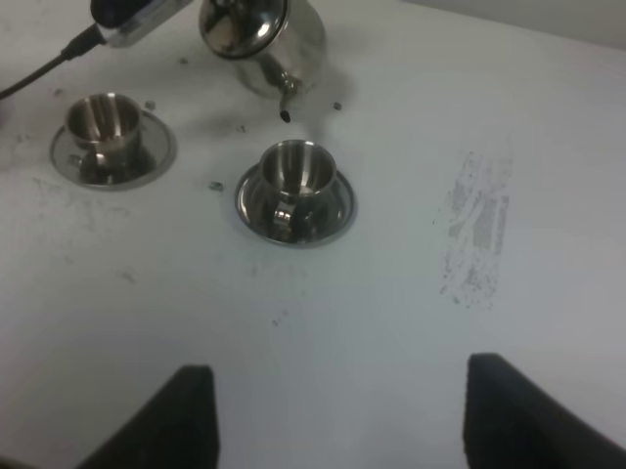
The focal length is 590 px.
Question: Kindly provide the distance between the spot at 265,153 and the spot at 84,209. Answer in cm.
Answer: 14.6

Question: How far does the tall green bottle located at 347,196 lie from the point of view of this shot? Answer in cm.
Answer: can't see any tall green bottle

Question: Given 100 centimetres, is the cups located at 295,176 nearer the camera than that? True or false?
Answer: true

